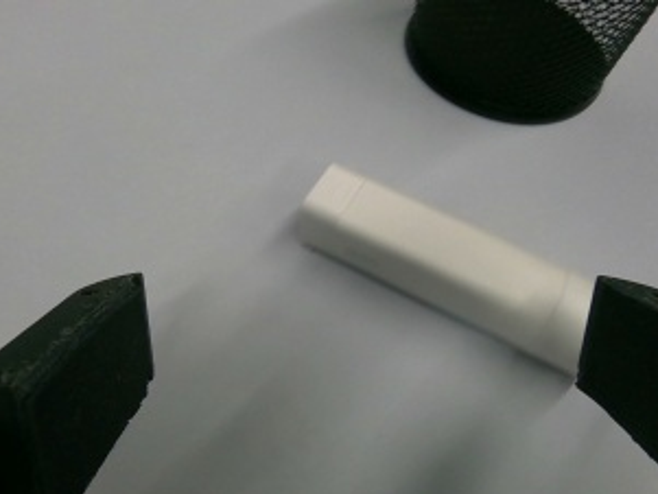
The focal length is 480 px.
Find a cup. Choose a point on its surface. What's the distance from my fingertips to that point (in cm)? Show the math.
Where the fingertips would meet: pixel (364, 294), depth ≈ 11.4 cm
Cup: pixel (521, 51), depth ≈ 15.8 cm
Ahead = object depth - fingertip depth = 15.8 - 11.4 = 4.4 cm
Right of the fingertips ≈ 5.7 cm
Down from the fingertips ≈ -7.8 cm
Straight-line distance = sqrt(ahead^2 + right^2 + down^2) = sqrt(4.4^2 + 5.7^2 + (-7.8)^2) = 10.6 cm
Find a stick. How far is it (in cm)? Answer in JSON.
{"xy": [440, 256], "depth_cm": 12.6}
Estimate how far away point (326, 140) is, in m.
0.171
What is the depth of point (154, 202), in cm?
15.4
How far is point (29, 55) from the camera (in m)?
0.186
